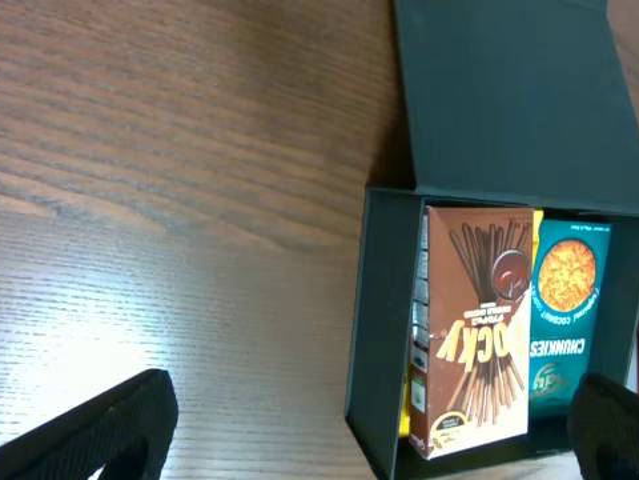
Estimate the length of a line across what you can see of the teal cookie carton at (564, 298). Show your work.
Physical size ~ 15.8 cm
Endpoints: (547, 414), (576, 222)
Size in pixels = sqrt((576 - 547)**2 + (414 - 222)**2) = 194 px
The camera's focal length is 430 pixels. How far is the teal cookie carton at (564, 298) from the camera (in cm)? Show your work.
Distance from the camera = focal length * physical size / size in pixels = 430 * 15.8 / 194 = 35.0 cm
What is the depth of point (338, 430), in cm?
33.6
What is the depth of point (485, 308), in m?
0.26
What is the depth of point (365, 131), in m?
0.31
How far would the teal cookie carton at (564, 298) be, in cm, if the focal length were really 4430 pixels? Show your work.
Distance from the camera = focal length * physical size / size in pixels = 4430 * 15.8 / 194 = 360.8 cm
